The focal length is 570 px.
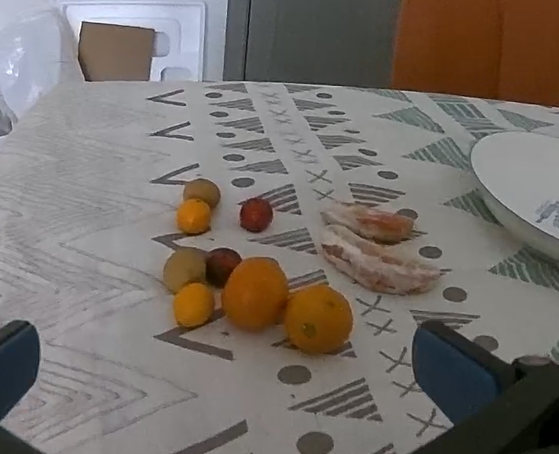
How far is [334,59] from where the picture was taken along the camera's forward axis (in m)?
1.890

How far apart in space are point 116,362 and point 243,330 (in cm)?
7.7

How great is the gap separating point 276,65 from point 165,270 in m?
1.628

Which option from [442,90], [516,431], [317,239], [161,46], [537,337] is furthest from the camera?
[161,46]

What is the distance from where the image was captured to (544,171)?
20.22 inches

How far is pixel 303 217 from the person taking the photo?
43.8 centimetres

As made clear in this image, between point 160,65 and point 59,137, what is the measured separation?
1375 mm

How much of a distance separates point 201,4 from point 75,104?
1.292 m

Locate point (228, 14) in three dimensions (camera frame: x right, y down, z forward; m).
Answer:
(-0.158, -0.688, 1.752)

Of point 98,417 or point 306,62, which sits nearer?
point 98,417

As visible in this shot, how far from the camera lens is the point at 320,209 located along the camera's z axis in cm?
44.8

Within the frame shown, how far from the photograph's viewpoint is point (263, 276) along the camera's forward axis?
0.323 meters

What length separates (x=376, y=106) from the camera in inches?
24.83

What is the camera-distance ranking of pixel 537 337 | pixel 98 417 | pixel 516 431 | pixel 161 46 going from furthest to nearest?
pixel 161 46 > pixel 537 337 > pixel 98 417 > pixel 516 431

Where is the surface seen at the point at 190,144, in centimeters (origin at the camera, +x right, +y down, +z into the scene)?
(-8.1, -7.5, 50.9)

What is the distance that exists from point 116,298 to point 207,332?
0.200 ft

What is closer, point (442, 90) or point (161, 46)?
point (442, 90)

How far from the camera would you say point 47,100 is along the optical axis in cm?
56.9

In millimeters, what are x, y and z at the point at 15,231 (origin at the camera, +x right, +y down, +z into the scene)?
(-189, 5, 378)

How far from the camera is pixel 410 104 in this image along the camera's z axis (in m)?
0.649

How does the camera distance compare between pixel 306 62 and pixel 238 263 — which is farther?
pixel 306 62

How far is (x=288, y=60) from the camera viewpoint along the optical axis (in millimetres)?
1871
